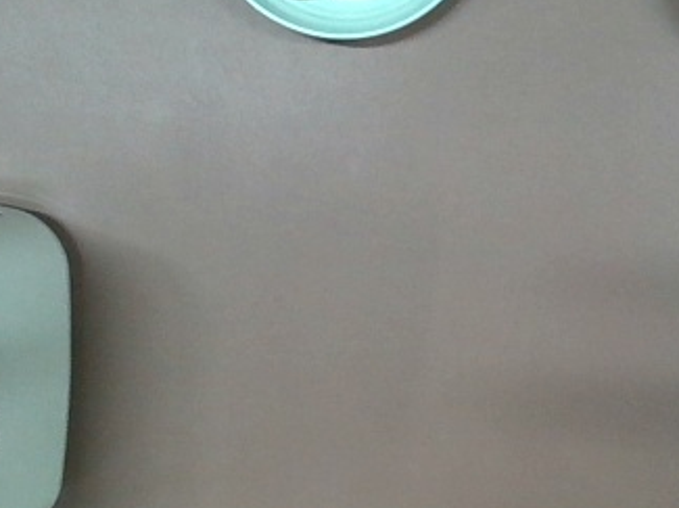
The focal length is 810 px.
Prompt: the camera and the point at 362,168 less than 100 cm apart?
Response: Yes

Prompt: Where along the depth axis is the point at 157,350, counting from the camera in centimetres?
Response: 63.7

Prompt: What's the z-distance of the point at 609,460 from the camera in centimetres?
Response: 59.8

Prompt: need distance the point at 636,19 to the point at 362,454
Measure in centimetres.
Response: 37.9

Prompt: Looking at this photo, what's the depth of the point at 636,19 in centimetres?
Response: 55.7

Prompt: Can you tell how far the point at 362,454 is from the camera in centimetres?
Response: 62.5

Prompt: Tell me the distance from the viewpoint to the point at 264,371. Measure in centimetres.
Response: 62.8

